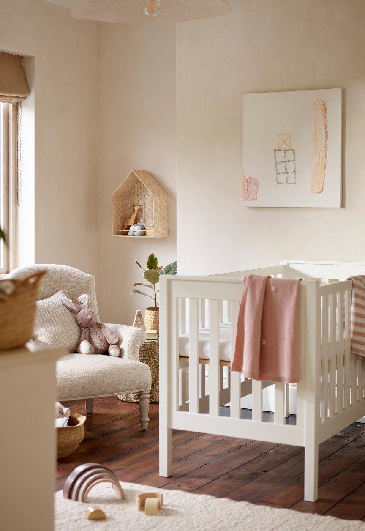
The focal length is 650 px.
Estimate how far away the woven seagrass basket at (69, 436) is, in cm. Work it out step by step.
Opposite edges: (71, 413), (67, 457)
Actual span ≈ 18.4 cm
Span in the image = sqrt((71 - 67)^2 + (457 - 413)^2) = 44 px
Distance from the camera = focal length * actual span / span in the image = 650 * 18.4 / 44 = 271.8 cm
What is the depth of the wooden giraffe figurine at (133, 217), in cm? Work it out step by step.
Opposite edges: (140, 206), (124, 230)
Actual span ≈ 20.7 cm
Span in the image = sqrt((140 - 124)^2 + (230 - 206)^2) = 29 px
Distance from the camera = focal length * actual span / span in the image = 650 * 20.7 / 29 = 464.0 cm
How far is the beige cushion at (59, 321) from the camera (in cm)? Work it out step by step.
Opposite edges: (64, 289), (64, 348)
Actual span ≈ 29.5 cm
Span in the image = 348 - 289 = 59 px
Distance from the camera = focal length * actual span / span in the image = 650 * 29.5 / 59 = 325.0 cm
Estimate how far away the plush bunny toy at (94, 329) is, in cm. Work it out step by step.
Opposite edges: (63, 296), (120, 356)
Actual span ≈ 41.8 cm
Span in the image = sqrt((120 - 63)^2 + (356 - 296)^2) = 83 px
Distance from the camera = focal length * actual span / span in the image = 650 * 41.8 / 83 = 327.3 cm
